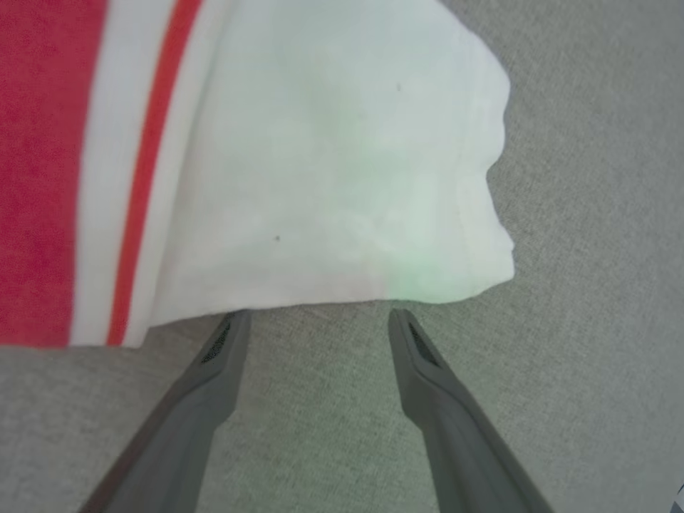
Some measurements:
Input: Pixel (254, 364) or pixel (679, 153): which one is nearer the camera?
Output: Pixel (254, 364).
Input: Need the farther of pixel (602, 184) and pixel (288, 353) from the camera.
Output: Pixel (602, 184).
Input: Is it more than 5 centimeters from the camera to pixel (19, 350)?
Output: Yes.
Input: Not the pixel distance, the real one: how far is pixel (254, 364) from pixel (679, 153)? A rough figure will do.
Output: Approximately 26 centimeters.
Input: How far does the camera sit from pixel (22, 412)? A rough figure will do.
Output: Approximately 8 centimeters.
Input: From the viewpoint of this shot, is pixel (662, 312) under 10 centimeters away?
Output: No.
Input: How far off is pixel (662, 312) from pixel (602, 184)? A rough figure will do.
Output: Approximately 8 centimeters.
